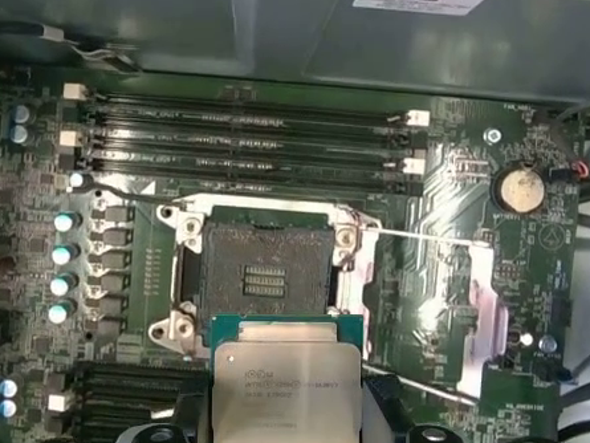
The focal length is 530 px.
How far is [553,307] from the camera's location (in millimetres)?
257

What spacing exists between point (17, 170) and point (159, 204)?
0.068m

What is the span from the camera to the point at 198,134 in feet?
0.771

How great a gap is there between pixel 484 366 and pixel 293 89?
0.157 m

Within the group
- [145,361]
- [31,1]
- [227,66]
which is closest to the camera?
[31,1]

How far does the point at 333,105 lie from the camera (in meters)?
0.238

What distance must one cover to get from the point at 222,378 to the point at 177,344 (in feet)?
0.315

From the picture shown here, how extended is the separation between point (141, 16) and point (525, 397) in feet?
0.778

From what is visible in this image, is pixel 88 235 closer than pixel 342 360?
No

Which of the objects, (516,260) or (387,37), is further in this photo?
(516,260)

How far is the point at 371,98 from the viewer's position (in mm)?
238

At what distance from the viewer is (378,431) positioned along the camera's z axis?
0.441ft

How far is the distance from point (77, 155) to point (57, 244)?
0.045 metres

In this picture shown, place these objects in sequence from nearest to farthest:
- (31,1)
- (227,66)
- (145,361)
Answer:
(31,1) → (227,66) → (145,361)

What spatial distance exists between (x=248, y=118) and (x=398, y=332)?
0.396 ft

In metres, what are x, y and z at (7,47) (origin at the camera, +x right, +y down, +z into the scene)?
(-0.116, -0.070, 0.200)

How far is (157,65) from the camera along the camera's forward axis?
0.228 m

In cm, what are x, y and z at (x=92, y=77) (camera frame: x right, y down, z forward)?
(-9.2, -6.5, 22.9)

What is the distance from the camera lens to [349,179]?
0.241m

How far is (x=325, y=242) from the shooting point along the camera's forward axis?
0.241m

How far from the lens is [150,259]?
0.238 metres

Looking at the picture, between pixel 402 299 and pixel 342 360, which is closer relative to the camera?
pixel 342 360

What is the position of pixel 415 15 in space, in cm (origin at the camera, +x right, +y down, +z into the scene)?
(3.2, -5.5, 14.1)
